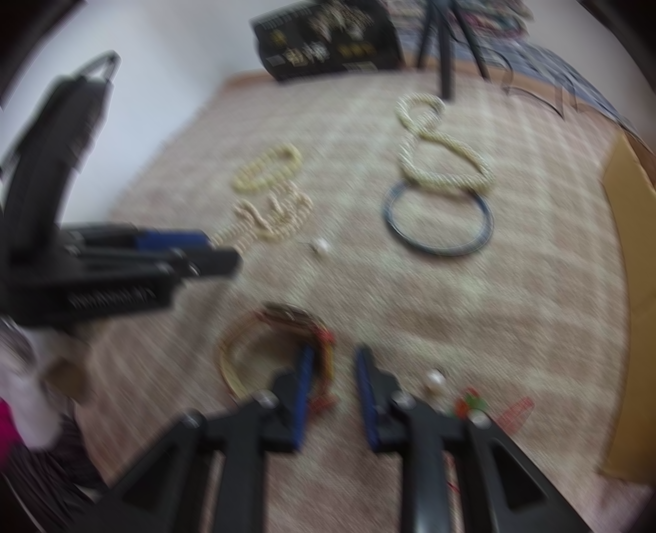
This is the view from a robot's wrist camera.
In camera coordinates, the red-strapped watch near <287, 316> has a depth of 12 cm.
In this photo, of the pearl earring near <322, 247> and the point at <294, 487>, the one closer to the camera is the point at <294, 487>.
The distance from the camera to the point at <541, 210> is 12 cm.
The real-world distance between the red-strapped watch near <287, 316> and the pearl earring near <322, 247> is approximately 5 cm.
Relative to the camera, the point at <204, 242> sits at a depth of 18 cm.
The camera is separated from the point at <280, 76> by 34 cm.
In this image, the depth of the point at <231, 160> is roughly 24 cm.
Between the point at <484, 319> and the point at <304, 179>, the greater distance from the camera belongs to the point at <304, 179>.
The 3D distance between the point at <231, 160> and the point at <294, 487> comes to 29 cm.
